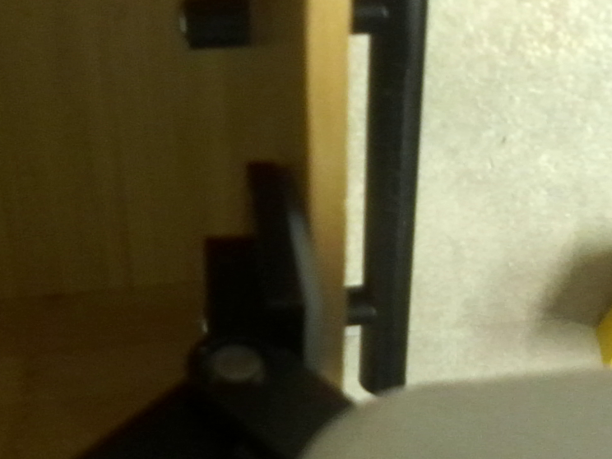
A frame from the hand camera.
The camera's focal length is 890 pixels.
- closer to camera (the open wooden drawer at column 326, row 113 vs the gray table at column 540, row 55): The open wooden drawer.
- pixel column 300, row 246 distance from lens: 12.3cm.
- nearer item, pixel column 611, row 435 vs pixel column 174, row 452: Pixel column 611, row 435.
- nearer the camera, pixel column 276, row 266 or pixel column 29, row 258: Pixel column 276, row 266.
